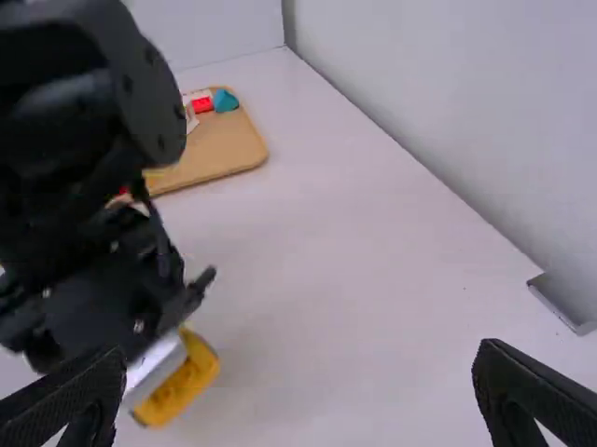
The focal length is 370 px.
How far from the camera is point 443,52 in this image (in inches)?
17.33

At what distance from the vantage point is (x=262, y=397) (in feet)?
1.005

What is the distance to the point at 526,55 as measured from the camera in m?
0.345

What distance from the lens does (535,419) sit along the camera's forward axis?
71 millimetres

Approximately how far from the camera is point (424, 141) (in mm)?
527

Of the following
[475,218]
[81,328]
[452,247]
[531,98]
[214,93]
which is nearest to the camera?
[81,328]

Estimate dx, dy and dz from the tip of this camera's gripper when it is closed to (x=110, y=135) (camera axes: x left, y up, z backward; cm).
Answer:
(7.4, 7.1, -4.7)

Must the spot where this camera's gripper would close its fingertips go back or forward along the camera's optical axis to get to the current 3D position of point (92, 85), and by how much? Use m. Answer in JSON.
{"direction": "forward", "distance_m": 0.037}

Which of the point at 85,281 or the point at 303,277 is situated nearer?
the point at 85,281

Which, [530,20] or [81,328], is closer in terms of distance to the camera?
[81,328]

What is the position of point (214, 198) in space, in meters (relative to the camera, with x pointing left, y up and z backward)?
(0.113, 0.038, -0.483)

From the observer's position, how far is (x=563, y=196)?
0.357 meters

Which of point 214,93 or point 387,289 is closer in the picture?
point 387,289

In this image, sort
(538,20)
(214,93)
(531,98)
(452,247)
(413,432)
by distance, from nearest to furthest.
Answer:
(413,432), (538,20), (531,98), (452,247), (214,93)

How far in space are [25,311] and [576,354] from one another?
0.413 m

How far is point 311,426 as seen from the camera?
0.289m

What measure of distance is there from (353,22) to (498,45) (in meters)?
0.298

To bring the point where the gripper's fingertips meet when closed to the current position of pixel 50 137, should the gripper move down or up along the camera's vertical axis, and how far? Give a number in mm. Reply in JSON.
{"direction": "up", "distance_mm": 70}

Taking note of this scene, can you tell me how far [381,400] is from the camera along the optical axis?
11.76 inches

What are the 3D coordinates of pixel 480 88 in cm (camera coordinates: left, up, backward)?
(-20.3, 15.7, -40.7)

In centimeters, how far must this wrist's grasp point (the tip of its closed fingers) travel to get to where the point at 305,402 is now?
23.4

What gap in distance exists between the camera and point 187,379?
0.759ft

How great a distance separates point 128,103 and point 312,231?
30.9 centimetres

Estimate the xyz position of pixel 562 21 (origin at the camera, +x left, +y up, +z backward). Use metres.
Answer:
(-0.223, 0.175, -0.307)

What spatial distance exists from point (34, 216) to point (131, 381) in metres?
0.091

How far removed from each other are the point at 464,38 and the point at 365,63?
0.222 m
